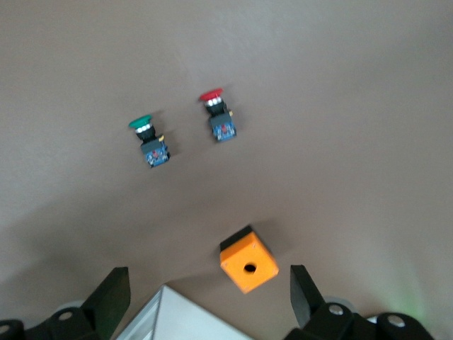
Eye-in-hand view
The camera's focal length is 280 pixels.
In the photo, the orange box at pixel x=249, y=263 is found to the right of the gripper.
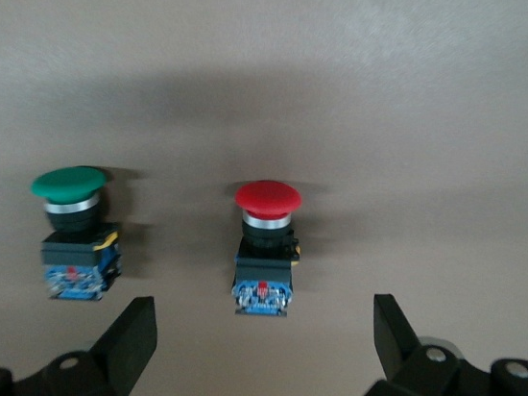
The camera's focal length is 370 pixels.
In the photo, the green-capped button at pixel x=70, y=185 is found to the left of the gripper.
